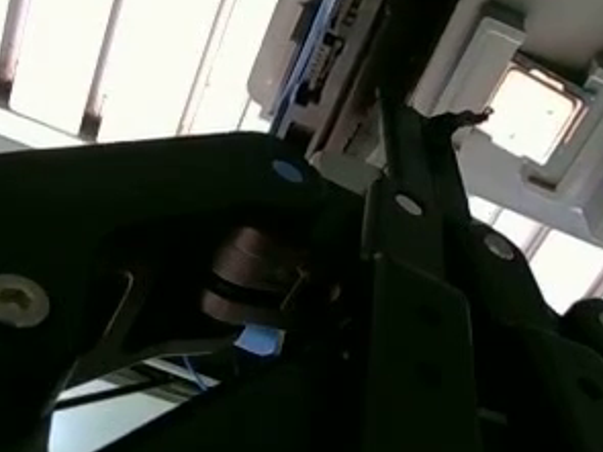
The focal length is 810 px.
Relative to the camera, point 512,164 is deeper than point 391,283 by 23.1 cm.
Point 1,344 appears at a camera distance of 7.2 cm.
Point 413,15 and point 244,420 sit about 9.9 cm from each other.
The depth of point 152,29 is 32.4 cm.
Of point 413,15 and point 244,420, the more distant from the viewpoint is point 413,15.
From the viewpoint of this photo, point 264,244 is 11.0 cm away.
Measured point to point, point 152,29 and point 264,244 are 23.5 cm apart.
Point 1,344 and point 512,164 sit about 27.9 cm from each other.
